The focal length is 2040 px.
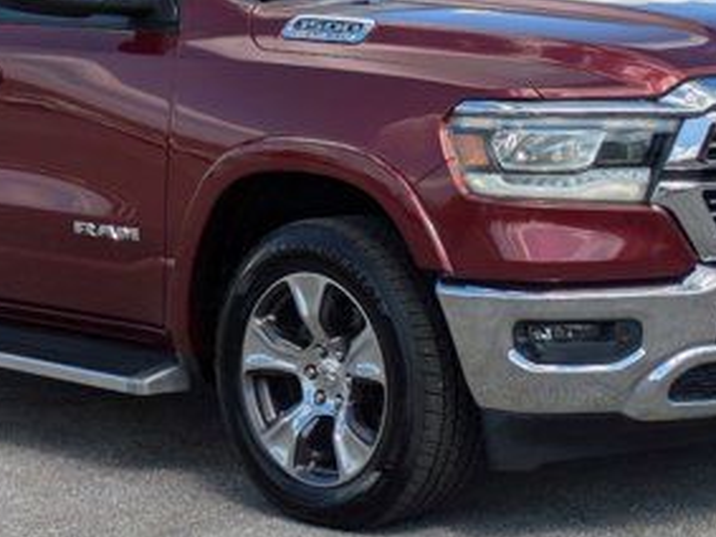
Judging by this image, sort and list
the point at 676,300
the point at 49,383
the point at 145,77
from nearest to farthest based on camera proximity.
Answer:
the point at 676,300
the point at 145,77
the point at 49,383

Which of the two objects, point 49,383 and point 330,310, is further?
point 49,383

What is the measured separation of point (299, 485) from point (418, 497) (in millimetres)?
361

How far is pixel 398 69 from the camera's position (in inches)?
203

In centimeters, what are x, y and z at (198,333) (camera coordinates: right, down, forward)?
(-45, 18, 576)

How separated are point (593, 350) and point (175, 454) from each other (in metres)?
1.79

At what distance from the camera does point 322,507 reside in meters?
5.31

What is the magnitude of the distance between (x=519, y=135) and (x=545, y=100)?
0.34 feet

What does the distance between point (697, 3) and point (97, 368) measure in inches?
76.5

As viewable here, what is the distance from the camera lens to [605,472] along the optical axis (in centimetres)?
588

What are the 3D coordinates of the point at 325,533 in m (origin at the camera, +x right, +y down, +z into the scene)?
(-0.09, 0.68, 5.33)

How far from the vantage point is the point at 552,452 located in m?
5.06

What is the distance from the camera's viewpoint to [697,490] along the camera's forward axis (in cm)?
570

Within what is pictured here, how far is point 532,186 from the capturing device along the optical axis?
16.0 feet

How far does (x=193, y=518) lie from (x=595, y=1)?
5.74 feet

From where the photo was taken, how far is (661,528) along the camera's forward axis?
5.32m

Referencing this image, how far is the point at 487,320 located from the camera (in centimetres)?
491

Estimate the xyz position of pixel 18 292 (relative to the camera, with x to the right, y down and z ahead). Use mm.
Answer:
(-1027, 74, 6156)

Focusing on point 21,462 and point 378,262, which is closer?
point 378,262

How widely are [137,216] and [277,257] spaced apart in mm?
564

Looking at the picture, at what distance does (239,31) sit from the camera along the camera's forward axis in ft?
18.3

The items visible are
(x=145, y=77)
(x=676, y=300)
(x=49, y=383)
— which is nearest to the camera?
(x=676, y=300)

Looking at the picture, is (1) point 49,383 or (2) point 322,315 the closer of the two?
(2) point 322,315
